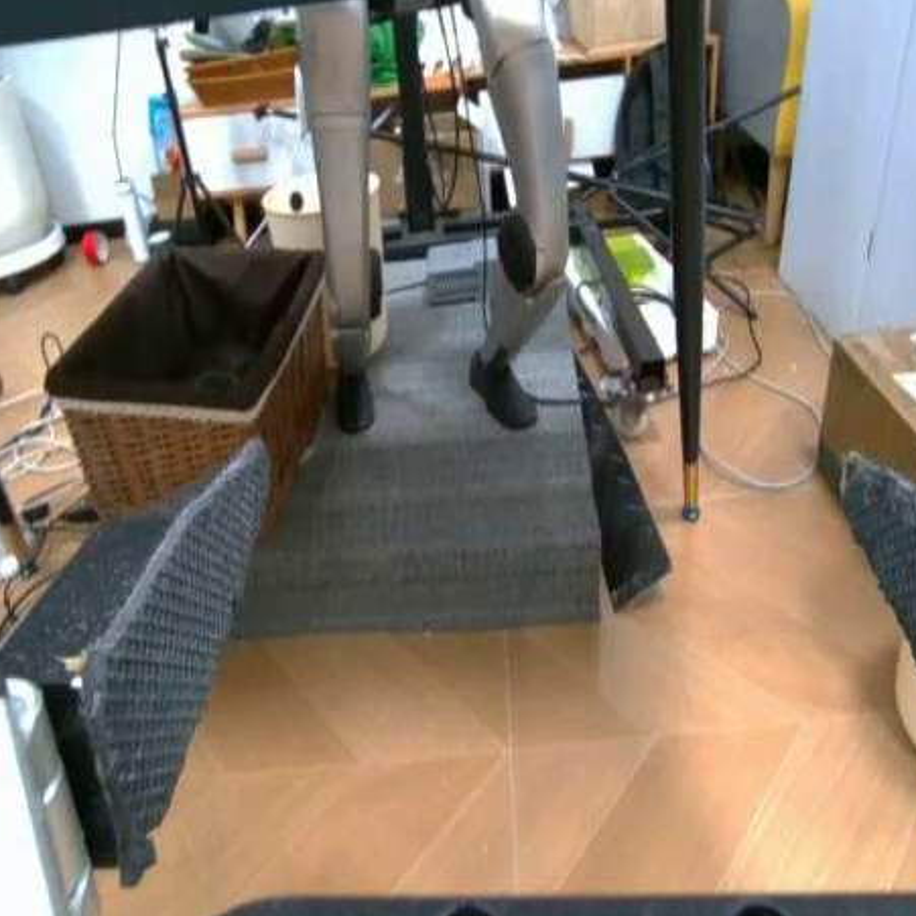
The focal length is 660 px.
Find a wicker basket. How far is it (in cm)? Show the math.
Location: (143, 451)
Opposite edges: (91, 493), (326, 392)
Apparent span = √((326 - 91)² + (493 - 392)²) = 256 px
Physical span ≈ 44.8 cm
Distance from the camera = focal length · physical span / apparent span = 660 · 44.8 / 256 = 115.5 cm
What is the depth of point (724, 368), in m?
1.653
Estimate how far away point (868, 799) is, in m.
0.867
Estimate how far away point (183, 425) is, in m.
1.041
